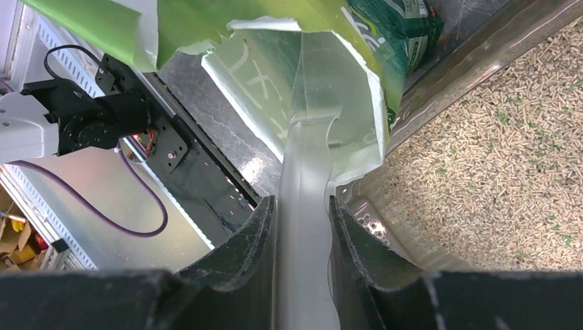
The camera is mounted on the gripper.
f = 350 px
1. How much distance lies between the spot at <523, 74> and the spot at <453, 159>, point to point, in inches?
Around 3.8in.
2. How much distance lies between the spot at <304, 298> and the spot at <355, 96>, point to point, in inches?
Around 3.8in.
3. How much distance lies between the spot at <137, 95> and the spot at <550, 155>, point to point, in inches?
Around 20.2in.
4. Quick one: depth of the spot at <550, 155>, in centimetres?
Somewhere near 29.6cm.
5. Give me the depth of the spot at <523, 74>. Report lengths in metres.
It's roughly 0.289m from the lens.
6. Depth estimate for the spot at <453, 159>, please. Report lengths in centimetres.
The spot at <453, 159> sits about 33.9cm away.
